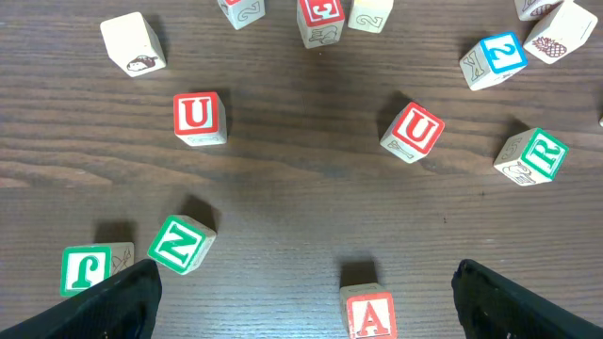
What lateral offset do the fingertips have to make up to be aligned with the wooden cube at [200, 111]? A rough figure will do. Just about 3 inches to the left.
Tell me whether the jaws would still fall short of the block at [529, 161] once pushed 2 inches along their axis. Yes or no? yes
Could you tell me how far to the left or right the block at [529, 161] is from the fingers? A rough figure will do. Approximately 6 inches to the right.
